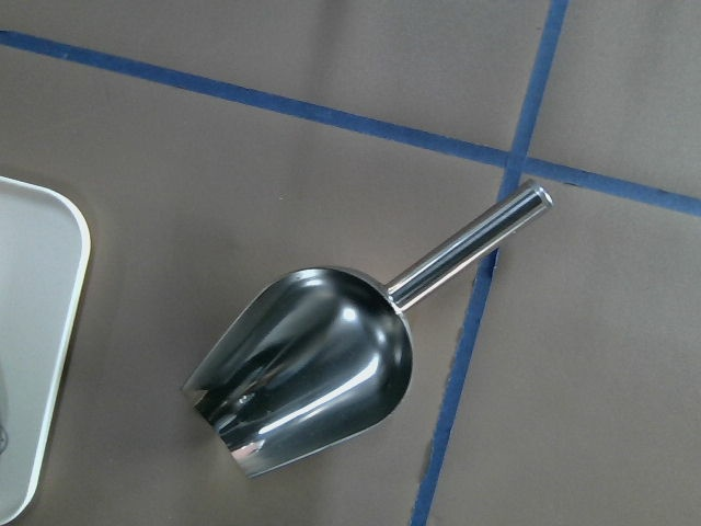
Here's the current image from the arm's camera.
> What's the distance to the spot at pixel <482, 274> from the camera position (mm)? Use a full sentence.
The depth of the spot at pixel <482, 274> is 310 mm.
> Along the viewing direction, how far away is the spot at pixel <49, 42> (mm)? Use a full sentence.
The spot at pixel <49, 42> appears at a camera distance of 320 mm.
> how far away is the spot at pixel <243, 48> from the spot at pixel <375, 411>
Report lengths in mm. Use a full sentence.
The distance from the spot at pixel <375, 411> to the spot at pixel <243, 48> is 232 mm.
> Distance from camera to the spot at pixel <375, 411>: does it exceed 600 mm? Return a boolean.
false
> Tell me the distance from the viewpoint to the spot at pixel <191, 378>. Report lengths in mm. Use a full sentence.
From where the picture was taken, the spot at pixel <191, 378> is about 303 mm away.
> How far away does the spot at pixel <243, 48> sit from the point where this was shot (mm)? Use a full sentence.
The spot at pixel <243, 48> lies at roughly 313 mm from the camera.
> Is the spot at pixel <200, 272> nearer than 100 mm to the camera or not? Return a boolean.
false
